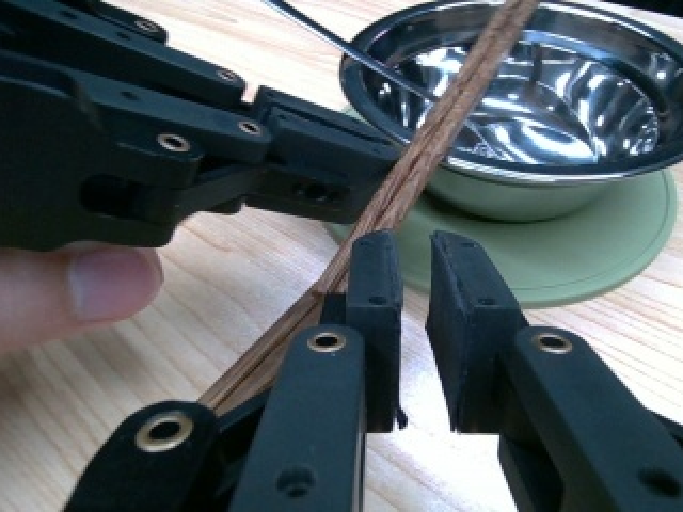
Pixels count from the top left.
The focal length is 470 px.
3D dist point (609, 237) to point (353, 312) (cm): 14.3
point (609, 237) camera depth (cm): 17.3
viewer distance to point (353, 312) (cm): 7.4
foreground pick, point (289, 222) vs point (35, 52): point (35, 52)
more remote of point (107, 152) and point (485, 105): point (485, 105)
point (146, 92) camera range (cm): 8.4
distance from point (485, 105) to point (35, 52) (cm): 18.5
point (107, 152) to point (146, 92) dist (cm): 1.7
